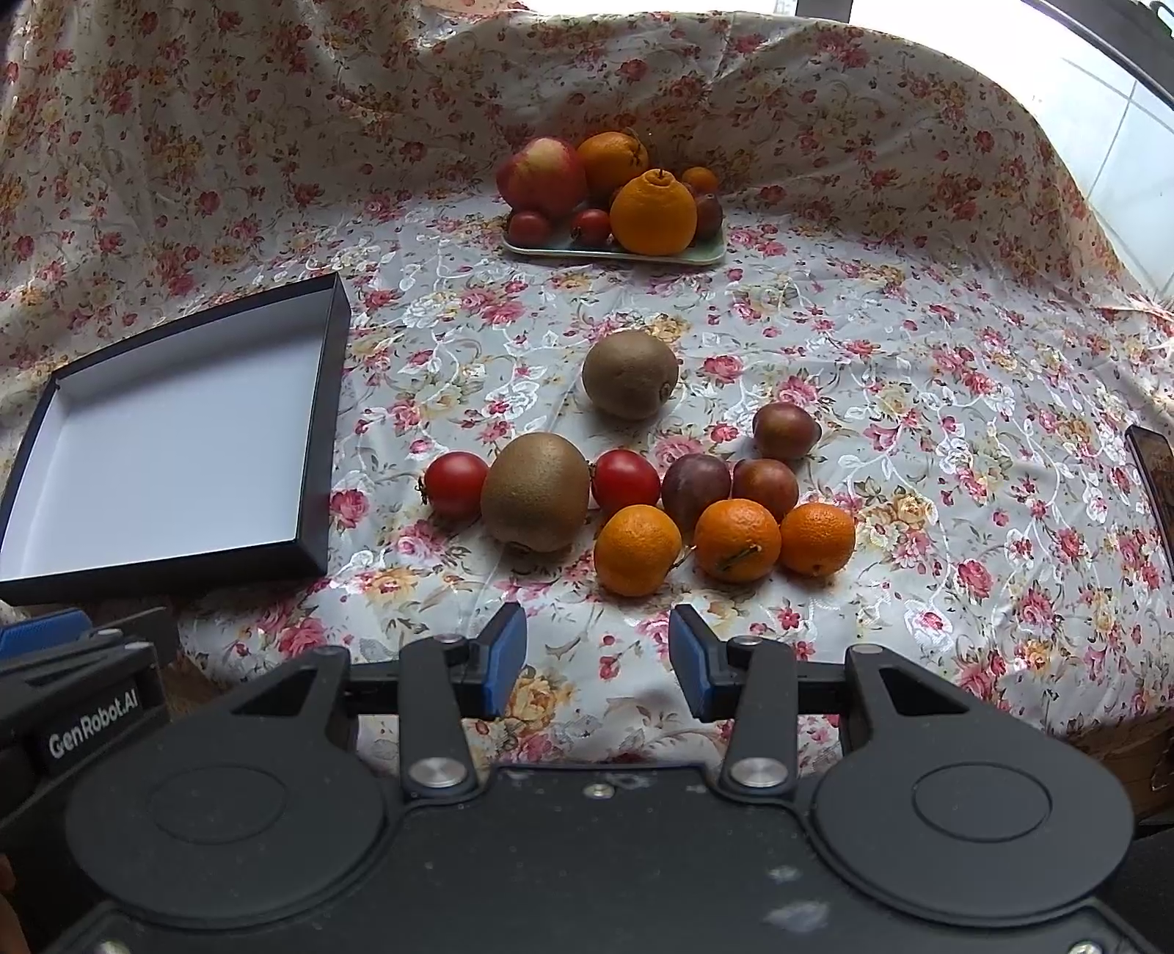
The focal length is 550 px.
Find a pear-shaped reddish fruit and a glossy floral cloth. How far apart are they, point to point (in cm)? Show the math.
Pear-shaped reddish fruit: at (764, 481), depth: about 26.7 cm
Glossy floral cloth: at (919, 279), depth: about 42.8 cm
Difference in the image plane: about 28.8 cm
Depth difference = 42.8 - 26.7 = 16.1 cm
Distance = sqrt(difference in the image plane^2 + depth difference^2) = sqrt(28.8^2 + 16.1^2) = 33.0 cm
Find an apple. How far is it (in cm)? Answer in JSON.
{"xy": [544, 180], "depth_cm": 38.9}
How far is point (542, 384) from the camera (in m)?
0.335
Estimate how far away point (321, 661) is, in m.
0.081
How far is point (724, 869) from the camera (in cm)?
4.3
